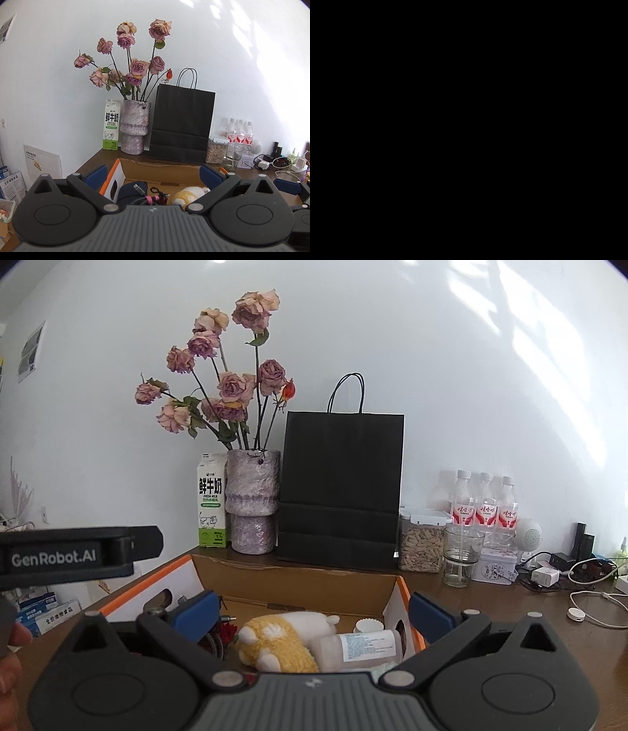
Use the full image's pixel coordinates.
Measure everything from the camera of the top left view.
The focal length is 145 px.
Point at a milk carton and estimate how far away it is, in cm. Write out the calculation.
Position in the image: (112, 125)
Endpoints: (109, 149), (113, 99)
Size in the image = √((113 − 109)² + (149 − 99)²) = 50 px
True size ≈ 23.3 cm
Depth = focal length × true size ÷ size in the image = 145 × 23.3 ÷ 50 = 67.6 cm
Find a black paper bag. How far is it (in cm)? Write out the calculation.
Position in the image: (182, 124)
Endpoints: (176, 161), (187, 87)
Size in the image = √((187 − 176)² + (161 − 87)²) = 75 px
True size ≈ 32.5 cm
Depth = focal length × true size ÷ size in the image = 145 × 32.5 ÷ 75 = 62.8 cm
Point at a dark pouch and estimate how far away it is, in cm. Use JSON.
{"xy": [130, 190], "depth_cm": 29.8}
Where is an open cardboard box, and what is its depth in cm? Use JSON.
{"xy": [160, 170], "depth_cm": 41.8}
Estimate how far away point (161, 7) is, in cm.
59.8
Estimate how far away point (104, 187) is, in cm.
25.8
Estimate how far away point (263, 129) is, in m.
0.70
